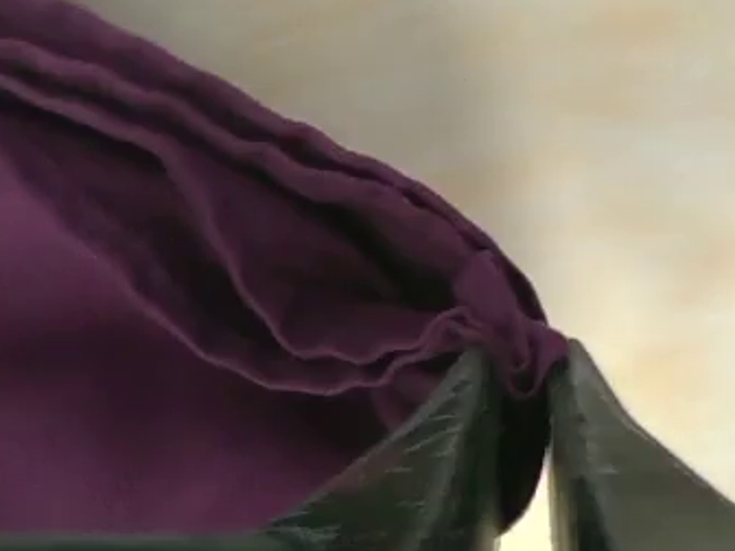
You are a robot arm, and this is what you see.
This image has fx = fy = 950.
Q1. What is the depth value of the surface at 696,110? [centimeters]
A1. 27.9

Q2. am i right that the surface at 307,252 is further from camera than the surface at 543,256
Answer yes or no.
A2. no

Q3. Quick one: depth of the surface at 103,200? [centimeters]
A3. 26.1

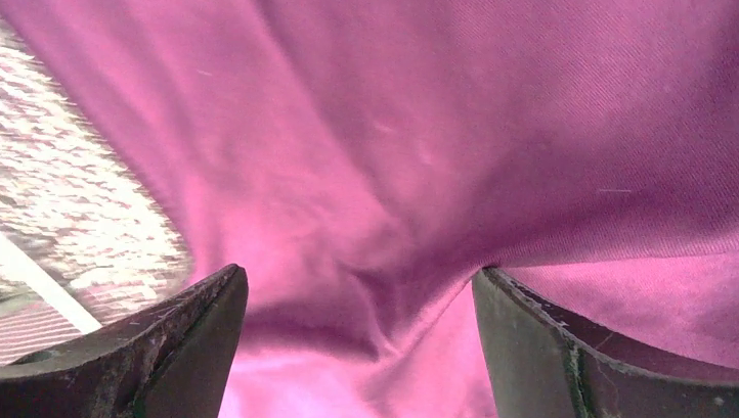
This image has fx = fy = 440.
Q4. What is the depth value of the surface at 733,55? [centimeters]
A4. 11.7

Q5. am i right that the surface at 507,275 is further from camera than the surface at 299,314
Answer yes or no.
A5. no

Q6. Quick one: depth of the surface at 168,278? [centimeters]
A6. 25.5

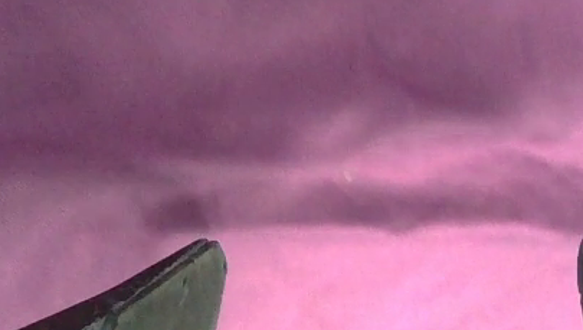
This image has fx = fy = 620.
Q7. What is the depth value of the surface at 113,309? [centimeters]
A7. 10.3

Q8. am i right that the surface at 85,12 is further from camera than the surface at 562,304
Answer yes or no.
A8. no

Q9. Quick one: depth of the surface at 187,13? [centimeters]
A9. 12.8

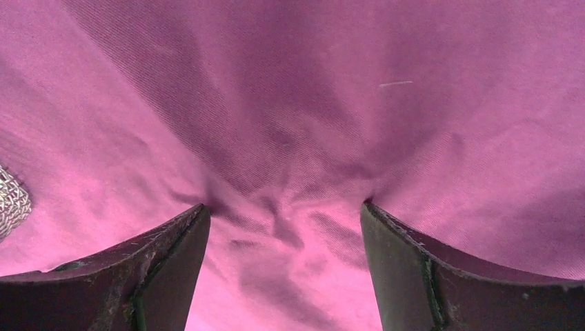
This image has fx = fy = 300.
Q10. What is the depth value of the surface at 265,48? [centimeters]
A10. 10.4

Q11. am i right that the surface at 435,248 is further from camera than the surface at 514,256
Answer yes or no.
A11. no

Q12. Quick one: depth of the surface at 184,94? [centimeters]
A12. 11.9

